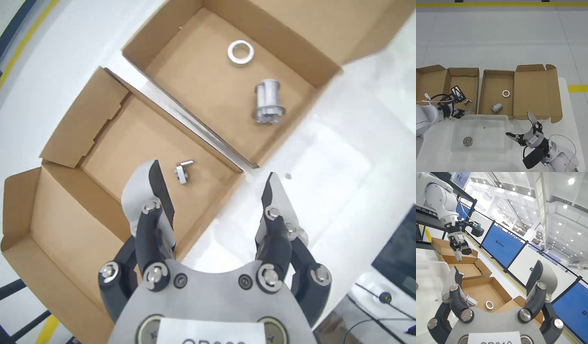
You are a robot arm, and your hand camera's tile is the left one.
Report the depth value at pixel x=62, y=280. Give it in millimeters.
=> Around 317 mm
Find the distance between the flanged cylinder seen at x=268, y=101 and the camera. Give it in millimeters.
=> Around 257 mm
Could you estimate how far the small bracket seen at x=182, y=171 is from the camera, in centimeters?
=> Around 29.6 cm
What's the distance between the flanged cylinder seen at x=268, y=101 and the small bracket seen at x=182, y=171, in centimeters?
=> Around 19.3 cm
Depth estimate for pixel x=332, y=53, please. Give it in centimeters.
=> Around 22.1 cm
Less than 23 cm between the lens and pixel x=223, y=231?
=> No
